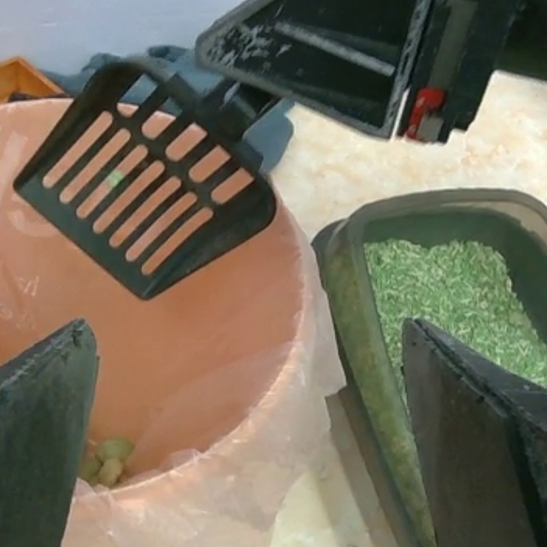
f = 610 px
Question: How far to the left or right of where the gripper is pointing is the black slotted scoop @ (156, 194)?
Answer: left 4.7cm

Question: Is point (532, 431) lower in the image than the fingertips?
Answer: yes

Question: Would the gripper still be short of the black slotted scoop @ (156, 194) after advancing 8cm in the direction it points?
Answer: yes

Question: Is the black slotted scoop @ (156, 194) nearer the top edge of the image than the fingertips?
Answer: yes

